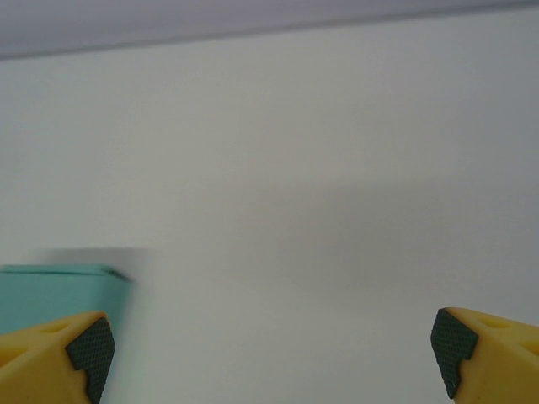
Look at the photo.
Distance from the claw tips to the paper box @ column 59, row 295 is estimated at 0.236 meters.
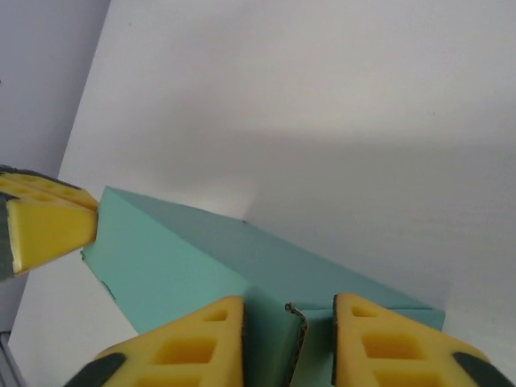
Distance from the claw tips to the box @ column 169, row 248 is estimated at 0.058 meters.
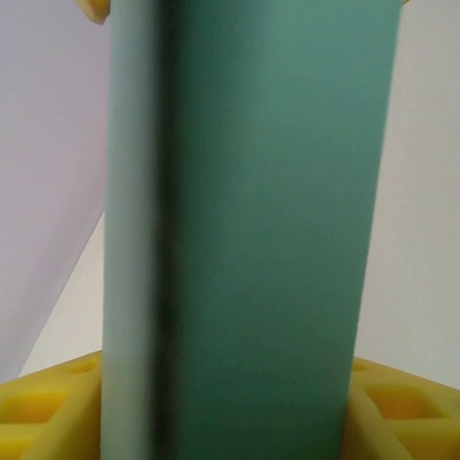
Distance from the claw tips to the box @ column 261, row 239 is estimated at 0.050 meters.
